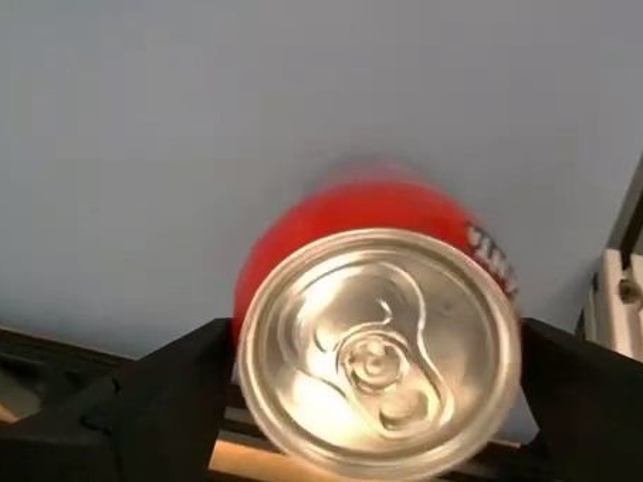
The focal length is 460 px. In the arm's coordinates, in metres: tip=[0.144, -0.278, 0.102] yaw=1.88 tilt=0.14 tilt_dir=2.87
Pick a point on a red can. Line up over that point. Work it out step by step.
Red can: pixel (379, 353)
Where the gripper would land: (375, 340)
Error right in the image ≈ -0.004 m
Error up in the image ≈ 0.008 m (measured in the arm's xy plane; from this camera angle, the point appears below the landing spot)
Image right, in the arm's axes = (cos(yaw), sin(yaw)) = (cos(1.88), sin(1.88)) = (-0.304, 0.953)
Image up, in the arm's axes = (-sin(yaw), cos(yaw)) = (-0.953, -0.304)
Move = error right × image right + error up × image up = -0.004 × (-0.304, 0.953) + 0.008 × (-0.953, -0.304) = (-0.006, -0.006) m
New position = tip + move = (0.144, -0.278) + (-0.006, -0.006) = (0.138, -0.284) m
Distance to move = √((-0.006)² + (-0.006)²) = 0.008 m
Lined up already (within 0.02 m)? 0.008 < 0.02, so yes
